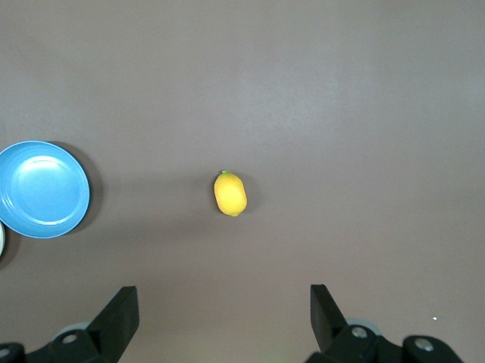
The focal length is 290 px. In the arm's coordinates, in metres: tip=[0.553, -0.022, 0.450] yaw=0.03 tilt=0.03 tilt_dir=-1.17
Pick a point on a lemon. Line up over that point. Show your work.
Lemon: pixel (229, 192)
Spot straight below the gripper: (234, 184)
Gap right in the image ≈ -0.008 m
Gap up in the image ≈ -0.014 m
Image right, in the arm's axes = (cos(yaw), sin(yaw)) = (cos(0.03), sin(0.03)) = (1.000, 0.030)
Image up, in the arm's axes = (-sin(yaw), cos(yaw)) = (-0.030, 1.000)
Move = gap right × image right + gap up × image up = -0.008 × (1.000, 0.030) + (-0.014) × (-0.030, 1.000) = (-0.008, -0.014) m
Goal = tip + move = (0.553, -0.022) + (-0.008, -0.014) = (0.545, -0.036) m
Length of the move = √((-0.008)² + (-0.014)²) = 0.016 m
Already lined up (within 0.02 m)? 0.016 < 0.02, so yes
